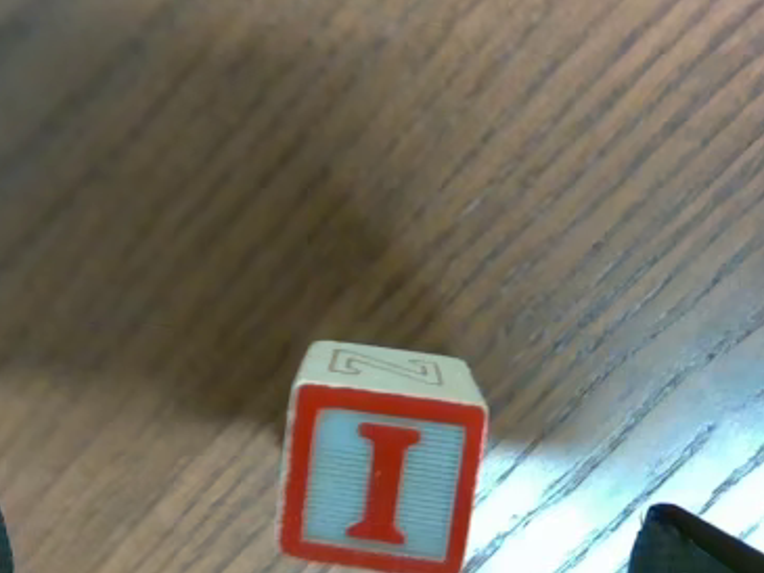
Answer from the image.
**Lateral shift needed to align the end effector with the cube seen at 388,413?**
right 12 millimeters

